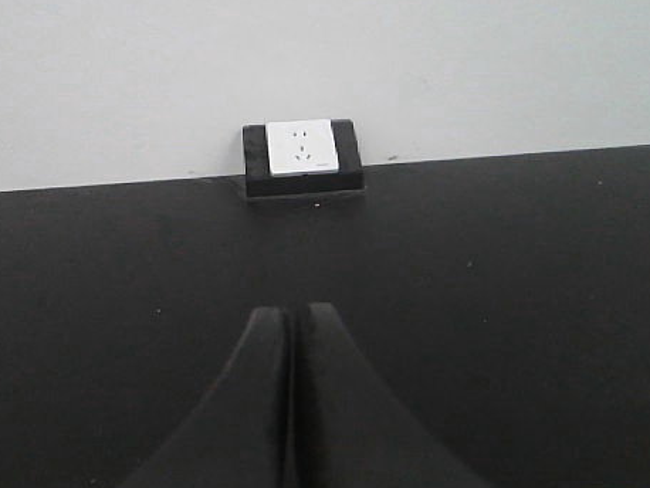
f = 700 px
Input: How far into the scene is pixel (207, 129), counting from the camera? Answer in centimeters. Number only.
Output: 90.1
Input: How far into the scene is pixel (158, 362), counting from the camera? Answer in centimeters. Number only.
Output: 54.9
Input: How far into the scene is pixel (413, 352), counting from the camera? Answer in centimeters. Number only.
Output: 55.5
